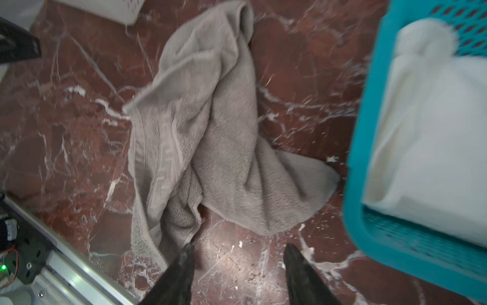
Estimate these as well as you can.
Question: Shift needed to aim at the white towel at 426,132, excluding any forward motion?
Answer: right: 18.4 centimeters, then up: 3.0 centimeters

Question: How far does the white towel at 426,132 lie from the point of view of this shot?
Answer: 16.5 centimeters

